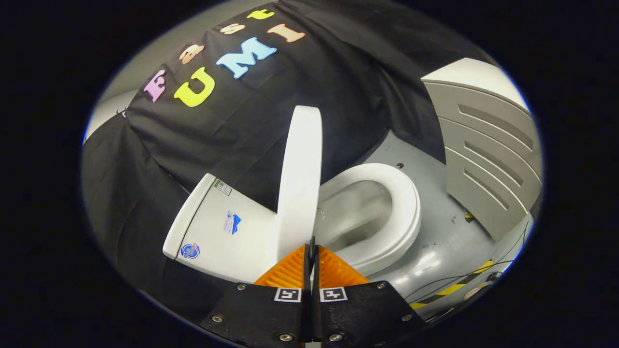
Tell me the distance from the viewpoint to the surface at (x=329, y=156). The depth is 47.2in.
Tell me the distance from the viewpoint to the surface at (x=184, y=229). The depth is 10.8in.
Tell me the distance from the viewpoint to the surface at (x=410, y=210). The depth is 11.4in.
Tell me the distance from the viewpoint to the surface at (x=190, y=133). The depth is 33.0in.
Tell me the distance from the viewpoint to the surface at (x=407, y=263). The depth is 19.1in.
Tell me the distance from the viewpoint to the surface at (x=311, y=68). The depth is 33.8in.
